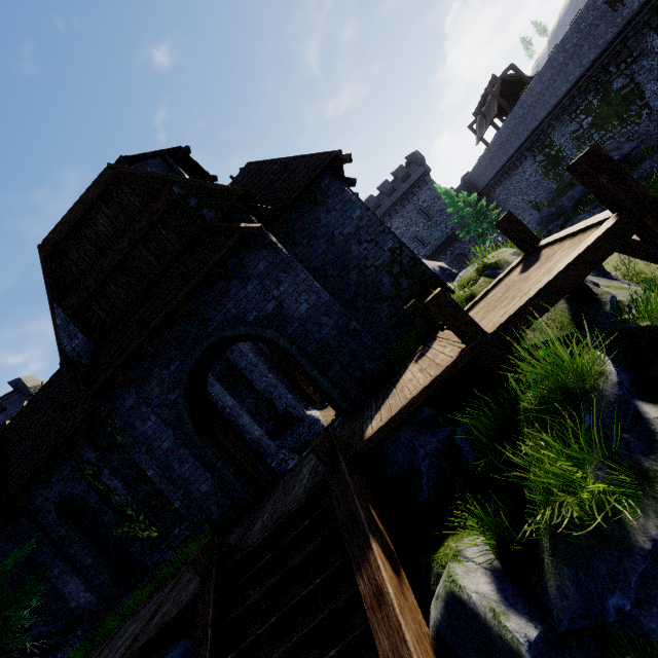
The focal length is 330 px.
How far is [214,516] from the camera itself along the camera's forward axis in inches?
335

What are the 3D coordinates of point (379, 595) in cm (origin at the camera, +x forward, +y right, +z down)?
(355, 55, 288)

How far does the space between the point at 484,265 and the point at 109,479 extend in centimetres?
1487

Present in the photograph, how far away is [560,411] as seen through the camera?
372cm

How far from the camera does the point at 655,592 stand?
2496mm

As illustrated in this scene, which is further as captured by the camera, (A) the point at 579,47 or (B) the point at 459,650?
(A) the point at 579,47

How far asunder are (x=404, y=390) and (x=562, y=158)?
3443 cm

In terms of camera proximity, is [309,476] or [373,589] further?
[309,476]

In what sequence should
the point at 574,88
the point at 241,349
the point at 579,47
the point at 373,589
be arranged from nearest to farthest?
the point at 373,589, the point at 241,349, the point at 579,47, the point at 574,88

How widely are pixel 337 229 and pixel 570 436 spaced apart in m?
9.08

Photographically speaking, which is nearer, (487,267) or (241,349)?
(487,267)

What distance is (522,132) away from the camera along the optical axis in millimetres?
29891

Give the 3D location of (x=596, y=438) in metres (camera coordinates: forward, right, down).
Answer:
(3.15, 2.57, 1.05)

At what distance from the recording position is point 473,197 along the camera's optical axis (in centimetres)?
3234

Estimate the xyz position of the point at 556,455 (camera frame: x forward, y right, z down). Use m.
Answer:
(3.15, 2.18, 1.21)

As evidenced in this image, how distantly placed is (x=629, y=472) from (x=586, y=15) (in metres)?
28.8

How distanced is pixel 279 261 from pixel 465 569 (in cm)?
681

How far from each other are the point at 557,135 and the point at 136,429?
36539mm

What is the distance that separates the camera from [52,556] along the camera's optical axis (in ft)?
40.7

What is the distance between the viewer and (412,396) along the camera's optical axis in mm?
5250

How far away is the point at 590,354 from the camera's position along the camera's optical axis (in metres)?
4.11

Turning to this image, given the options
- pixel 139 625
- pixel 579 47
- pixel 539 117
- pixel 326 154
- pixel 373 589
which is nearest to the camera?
pixel 373 589

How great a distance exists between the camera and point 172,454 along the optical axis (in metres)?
8.61
